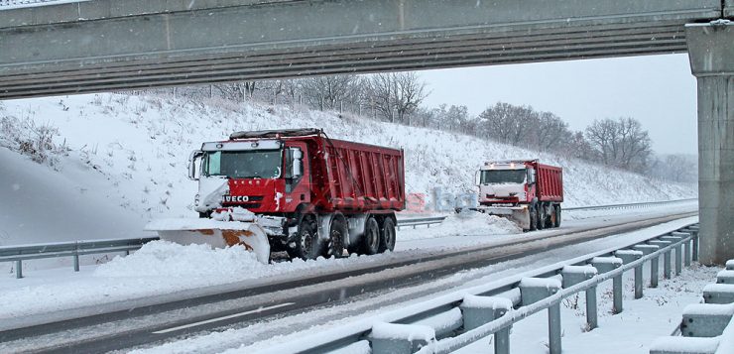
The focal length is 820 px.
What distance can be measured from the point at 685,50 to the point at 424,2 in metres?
7.24

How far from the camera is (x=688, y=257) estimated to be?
1758cm

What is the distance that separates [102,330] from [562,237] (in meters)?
22.1

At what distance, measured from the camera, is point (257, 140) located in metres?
19.1

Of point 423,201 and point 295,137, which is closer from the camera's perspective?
point 295,137

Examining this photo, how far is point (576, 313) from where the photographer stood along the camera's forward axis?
10.7m

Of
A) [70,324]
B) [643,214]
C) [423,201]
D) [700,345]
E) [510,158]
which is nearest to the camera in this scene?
[700,345]

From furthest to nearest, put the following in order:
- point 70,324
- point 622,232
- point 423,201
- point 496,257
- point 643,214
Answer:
point 643,214
point 423,201
point 622,232
point 496,257
point 70,324

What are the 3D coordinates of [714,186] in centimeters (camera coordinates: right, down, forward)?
(736, 21, 1734)

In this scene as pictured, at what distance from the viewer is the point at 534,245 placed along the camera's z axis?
83.7 feet

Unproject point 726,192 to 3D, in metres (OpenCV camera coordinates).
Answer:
(7.59, 0.34, 17.30)

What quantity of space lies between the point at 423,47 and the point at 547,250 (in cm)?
740

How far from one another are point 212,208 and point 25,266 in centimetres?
444

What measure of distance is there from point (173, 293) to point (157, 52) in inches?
291

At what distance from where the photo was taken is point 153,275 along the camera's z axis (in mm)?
16219

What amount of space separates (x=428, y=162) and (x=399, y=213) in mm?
15714

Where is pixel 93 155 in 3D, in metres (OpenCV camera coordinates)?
(-10.65, -0.85, 31.92)

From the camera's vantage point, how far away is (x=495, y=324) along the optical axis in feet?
19.8

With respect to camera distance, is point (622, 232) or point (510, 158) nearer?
point (622, 232)

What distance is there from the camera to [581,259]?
9609mm

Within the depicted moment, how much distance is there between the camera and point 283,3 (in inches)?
745

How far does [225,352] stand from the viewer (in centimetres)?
840

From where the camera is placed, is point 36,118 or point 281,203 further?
point 36,118
